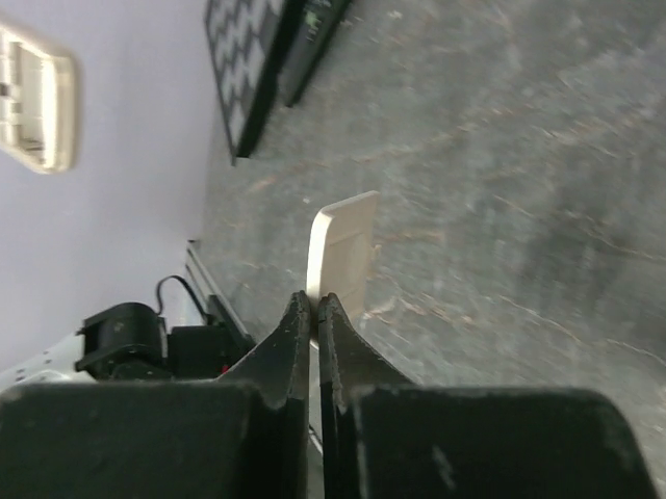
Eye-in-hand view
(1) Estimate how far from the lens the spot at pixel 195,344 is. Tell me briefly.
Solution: 48.8 centimeters or so.
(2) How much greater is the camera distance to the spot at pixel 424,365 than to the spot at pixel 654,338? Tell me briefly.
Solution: Approximately 9.2 centimeters.
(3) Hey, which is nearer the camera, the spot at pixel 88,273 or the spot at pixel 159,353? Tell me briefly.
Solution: The spot at pixel 159,353.
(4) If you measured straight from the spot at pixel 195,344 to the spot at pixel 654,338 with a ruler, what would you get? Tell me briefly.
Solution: Approximately 43.6 centimeters.
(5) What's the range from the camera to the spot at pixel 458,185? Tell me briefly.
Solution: Roughly 21.3 centimeters.
